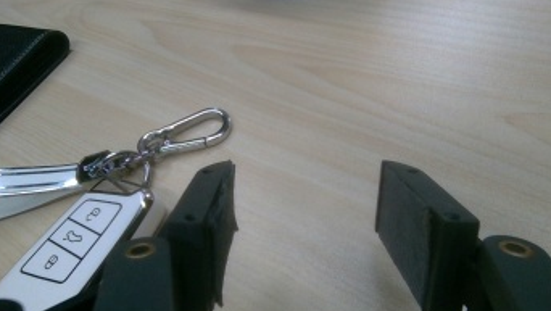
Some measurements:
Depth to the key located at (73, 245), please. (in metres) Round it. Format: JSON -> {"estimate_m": 0.13}
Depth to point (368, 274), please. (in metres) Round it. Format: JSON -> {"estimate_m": 0.12}
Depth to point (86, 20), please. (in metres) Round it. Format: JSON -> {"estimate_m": 0.27}
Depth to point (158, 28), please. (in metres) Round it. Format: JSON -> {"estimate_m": 0.24}
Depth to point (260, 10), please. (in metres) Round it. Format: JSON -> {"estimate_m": 0.23}
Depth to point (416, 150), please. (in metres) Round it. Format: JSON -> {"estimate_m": 0.14}
